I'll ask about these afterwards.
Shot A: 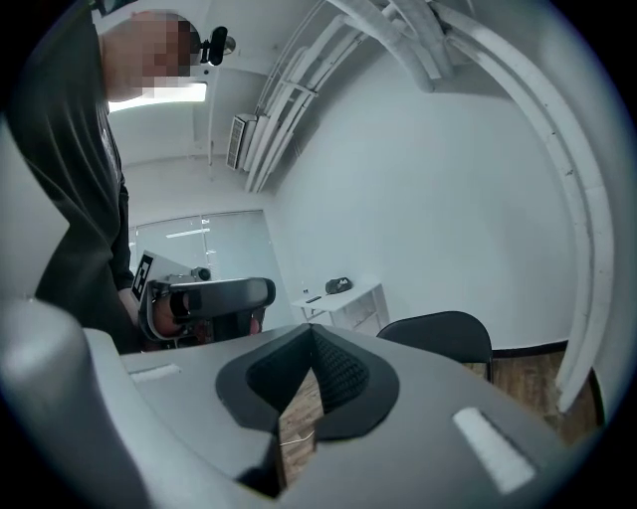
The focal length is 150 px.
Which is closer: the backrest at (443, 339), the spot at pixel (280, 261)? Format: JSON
{"result": "backrest at (443, 339)"}

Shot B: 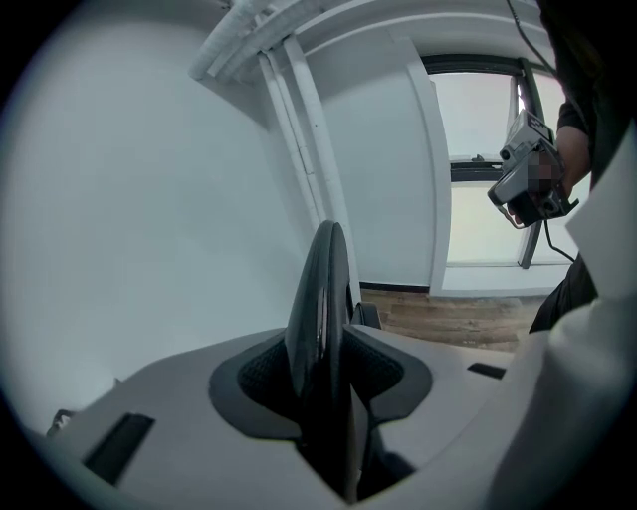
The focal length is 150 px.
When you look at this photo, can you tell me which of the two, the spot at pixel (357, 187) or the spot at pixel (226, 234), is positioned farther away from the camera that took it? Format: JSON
{"result": "spot at pixel (357, 187)"}

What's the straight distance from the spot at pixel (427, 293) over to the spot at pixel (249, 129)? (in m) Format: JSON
{"result_m": 1.96}

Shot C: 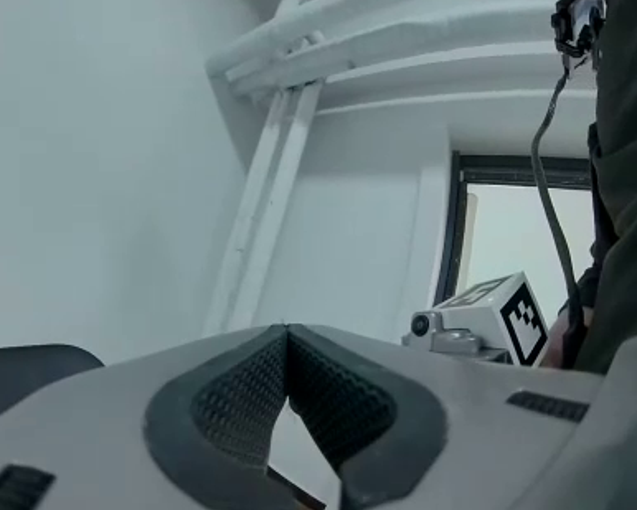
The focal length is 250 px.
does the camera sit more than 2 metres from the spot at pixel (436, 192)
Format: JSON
{"result": false}

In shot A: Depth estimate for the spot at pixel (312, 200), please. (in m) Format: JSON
{"result_m": 1.98}

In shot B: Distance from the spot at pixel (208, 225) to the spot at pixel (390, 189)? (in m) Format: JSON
{"result_m": 1.13}

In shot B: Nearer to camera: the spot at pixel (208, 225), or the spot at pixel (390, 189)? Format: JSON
{"result": "spot at pixel (208, 225)"}

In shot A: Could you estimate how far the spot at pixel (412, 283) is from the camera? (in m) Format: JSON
{"result_m": 1.14}

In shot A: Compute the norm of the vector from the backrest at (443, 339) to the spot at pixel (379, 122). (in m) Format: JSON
{"result_m": 1.61}

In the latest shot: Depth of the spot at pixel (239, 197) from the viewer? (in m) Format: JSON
{"result_m": 1.55}

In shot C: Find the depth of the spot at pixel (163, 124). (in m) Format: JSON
{"result_m": 1.00}

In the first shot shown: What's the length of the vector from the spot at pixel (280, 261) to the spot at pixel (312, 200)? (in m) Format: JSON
{"result_m": 1.38}

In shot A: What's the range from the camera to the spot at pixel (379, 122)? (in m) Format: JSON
{"result_m": 1.04}

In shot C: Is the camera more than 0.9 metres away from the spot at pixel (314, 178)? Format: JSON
{"result": true}

